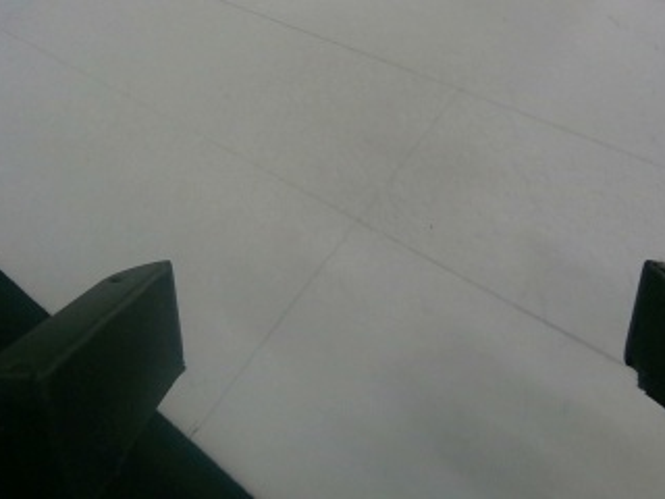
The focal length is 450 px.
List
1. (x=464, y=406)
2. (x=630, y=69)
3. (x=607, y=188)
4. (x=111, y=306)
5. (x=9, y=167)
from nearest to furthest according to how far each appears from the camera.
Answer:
1. (x=111, y=306)
2. (x=464, y=406)
3. (x=607, y=188)
4. (x=630, y=69)
5. (x=9, y=167)

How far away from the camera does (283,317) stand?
0.615 feet

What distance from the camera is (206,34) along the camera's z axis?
28.2 cm

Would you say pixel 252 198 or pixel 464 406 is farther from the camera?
pixel 252 198

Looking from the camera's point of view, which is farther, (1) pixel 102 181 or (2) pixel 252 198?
(1) pixel 102 181

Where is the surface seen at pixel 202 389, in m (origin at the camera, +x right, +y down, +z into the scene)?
(-0.051, 0.055, 0.180)

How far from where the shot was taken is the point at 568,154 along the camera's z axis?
0.20 meters

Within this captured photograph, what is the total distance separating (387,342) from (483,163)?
9.6cm

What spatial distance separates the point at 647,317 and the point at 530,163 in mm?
136

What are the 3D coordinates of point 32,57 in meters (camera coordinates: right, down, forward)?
(-0.191, -0.123, 0.299)

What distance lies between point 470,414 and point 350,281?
0.228ft

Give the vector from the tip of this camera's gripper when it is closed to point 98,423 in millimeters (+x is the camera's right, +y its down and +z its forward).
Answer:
(-49, 19, -45)

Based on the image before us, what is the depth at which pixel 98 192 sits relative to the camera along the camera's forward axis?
23.6cm

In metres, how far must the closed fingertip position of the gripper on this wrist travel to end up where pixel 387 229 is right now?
0.09

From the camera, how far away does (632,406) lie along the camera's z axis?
5.94 inches

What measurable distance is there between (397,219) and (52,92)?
0.23m

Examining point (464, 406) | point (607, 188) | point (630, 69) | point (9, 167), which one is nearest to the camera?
point (464, 406)

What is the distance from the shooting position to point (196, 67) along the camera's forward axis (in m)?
0.27

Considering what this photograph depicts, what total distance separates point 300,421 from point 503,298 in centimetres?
9.2

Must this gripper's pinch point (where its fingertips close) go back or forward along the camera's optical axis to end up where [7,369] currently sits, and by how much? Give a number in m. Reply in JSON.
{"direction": "back", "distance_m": 0.054}

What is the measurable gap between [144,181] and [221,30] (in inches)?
4.54

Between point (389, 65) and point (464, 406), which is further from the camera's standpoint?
point (389, 65)

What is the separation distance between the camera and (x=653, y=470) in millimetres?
142

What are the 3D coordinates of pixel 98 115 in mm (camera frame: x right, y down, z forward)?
(-132, -76, 262)

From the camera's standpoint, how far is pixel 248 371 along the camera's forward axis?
7.09 inches

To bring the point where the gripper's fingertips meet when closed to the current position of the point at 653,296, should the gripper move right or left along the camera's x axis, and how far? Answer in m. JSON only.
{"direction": "right", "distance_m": 0.044}

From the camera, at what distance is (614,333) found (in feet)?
0.54
